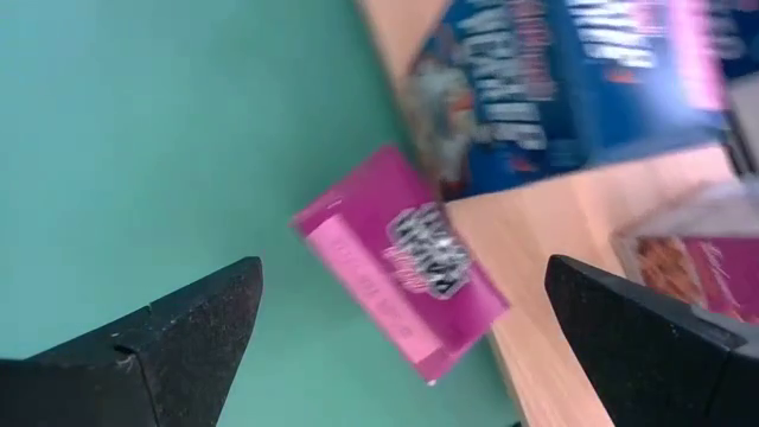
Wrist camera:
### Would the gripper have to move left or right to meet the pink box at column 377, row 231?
left

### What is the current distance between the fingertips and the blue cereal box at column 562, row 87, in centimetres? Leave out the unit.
6.4

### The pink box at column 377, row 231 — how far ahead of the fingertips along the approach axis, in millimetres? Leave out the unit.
20

